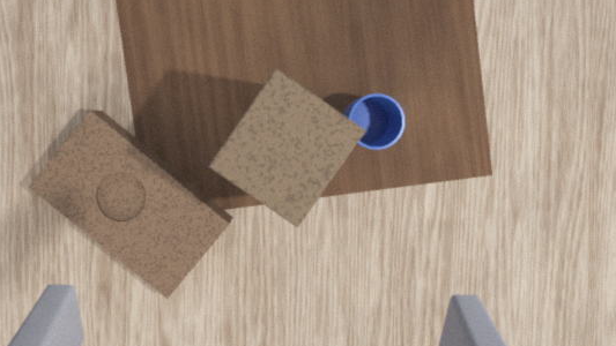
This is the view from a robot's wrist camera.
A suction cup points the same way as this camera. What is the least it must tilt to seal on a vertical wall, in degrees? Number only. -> 84
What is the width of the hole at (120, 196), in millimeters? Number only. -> 38
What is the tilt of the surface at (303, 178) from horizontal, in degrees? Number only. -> 0
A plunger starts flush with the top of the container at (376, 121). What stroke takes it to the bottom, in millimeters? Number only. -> 44
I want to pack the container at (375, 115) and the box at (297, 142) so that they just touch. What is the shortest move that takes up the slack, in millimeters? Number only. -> 4
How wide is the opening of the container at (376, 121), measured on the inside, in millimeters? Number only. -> 36
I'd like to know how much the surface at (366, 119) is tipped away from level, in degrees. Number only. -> 0
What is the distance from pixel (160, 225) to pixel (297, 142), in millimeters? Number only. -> 173
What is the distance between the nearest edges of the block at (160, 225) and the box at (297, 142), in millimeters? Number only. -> 42
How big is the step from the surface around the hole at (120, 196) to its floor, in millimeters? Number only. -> 4
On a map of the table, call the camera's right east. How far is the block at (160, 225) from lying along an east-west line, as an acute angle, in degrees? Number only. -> 40
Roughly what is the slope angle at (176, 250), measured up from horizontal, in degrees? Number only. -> 0
